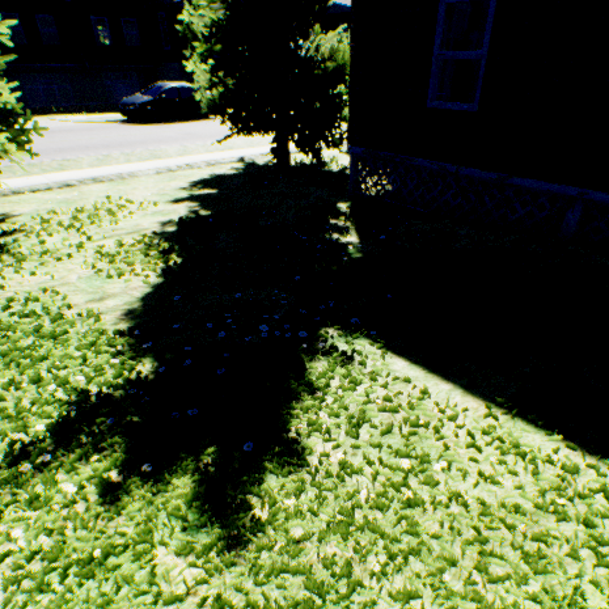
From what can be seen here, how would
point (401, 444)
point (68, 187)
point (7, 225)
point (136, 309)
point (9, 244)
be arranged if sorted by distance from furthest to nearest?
point (68, 187) > point (7, 225) > point (9, 244) > point (136, 309) > point (401, 444)

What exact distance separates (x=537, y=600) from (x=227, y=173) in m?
12.0

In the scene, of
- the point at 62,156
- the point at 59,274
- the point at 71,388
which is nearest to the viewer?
the point at 71,388

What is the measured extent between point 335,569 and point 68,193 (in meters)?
10.8

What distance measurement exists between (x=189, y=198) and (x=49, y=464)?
7.76 meters

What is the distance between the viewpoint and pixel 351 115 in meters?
9.48

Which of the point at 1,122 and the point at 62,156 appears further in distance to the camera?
the point at 62,156

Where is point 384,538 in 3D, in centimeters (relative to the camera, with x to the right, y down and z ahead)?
(53, 155, 261)

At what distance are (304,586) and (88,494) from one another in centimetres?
174

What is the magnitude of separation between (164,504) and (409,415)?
2099mm

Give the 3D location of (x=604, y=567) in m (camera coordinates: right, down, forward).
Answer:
(1.86, 1.63, 2.35)

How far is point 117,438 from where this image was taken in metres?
3.42

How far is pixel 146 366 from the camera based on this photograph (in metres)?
4.42

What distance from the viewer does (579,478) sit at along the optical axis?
2.92 m

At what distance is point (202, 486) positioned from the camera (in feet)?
10.1

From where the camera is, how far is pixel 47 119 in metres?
23.8

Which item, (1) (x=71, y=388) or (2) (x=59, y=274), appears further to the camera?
(2) (x=59, y=274)

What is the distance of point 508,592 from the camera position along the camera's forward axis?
2.28m

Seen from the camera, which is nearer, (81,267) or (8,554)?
(8,554)

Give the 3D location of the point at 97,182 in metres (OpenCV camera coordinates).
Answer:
(-5.26, -3.05, 11.41)

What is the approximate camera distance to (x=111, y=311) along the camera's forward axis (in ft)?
18.0

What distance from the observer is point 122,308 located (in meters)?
5.53

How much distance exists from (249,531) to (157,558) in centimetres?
59
